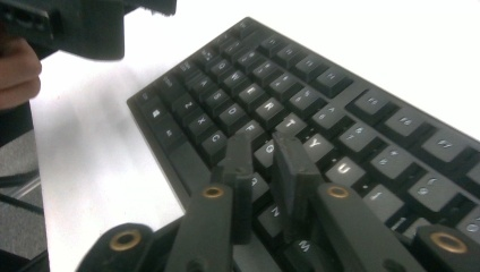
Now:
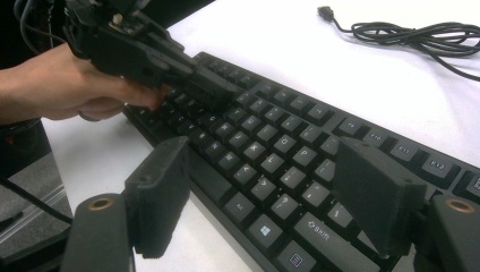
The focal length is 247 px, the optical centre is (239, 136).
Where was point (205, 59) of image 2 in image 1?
[254, 30]
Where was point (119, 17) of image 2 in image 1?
out of view
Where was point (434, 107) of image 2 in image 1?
out of view
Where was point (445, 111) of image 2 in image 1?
out of view
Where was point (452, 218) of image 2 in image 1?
on the gripper
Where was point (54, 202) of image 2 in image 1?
hidden
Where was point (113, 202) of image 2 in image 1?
on the gripper
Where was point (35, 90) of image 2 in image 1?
out of view
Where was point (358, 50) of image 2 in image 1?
out of view
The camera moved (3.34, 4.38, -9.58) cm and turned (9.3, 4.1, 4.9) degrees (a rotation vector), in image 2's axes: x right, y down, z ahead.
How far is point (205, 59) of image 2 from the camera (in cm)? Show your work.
Same point in image 1: (254, 30)
Lens distortion: small
With the camera's turn undone = (254, 30) rotated by (-9.3, -4.1, -4.9) degrees = (229, 75)
Shift in x = 229 - 205 = 24 px
Pixels from centre = 229 - 239 = -10 px
Depth = (focal length * move right - pixels from centre * move ahead) / shift = (247 * 3.34 - (-10) * (-9.58)) / 24 = (824.98 - 95.8) / 24 = 729.18 / 24 = 30.4 cm
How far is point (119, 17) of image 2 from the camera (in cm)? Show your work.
Same point in image 1: out of view, so can't triangulate
Depth by eye ≈ 18.7 cm
